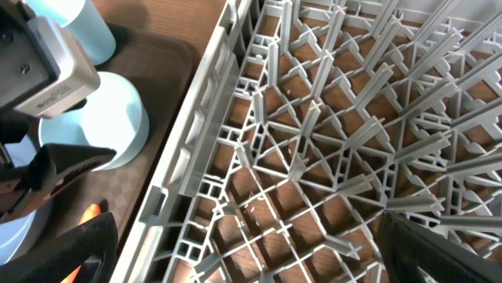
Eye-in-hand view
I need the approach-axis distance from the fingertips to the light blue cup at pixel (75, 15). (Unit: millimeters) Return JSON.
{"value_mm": 238}
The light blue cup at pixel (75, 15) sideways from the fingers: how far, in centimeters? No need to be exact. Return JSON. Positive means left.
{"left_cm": 19}
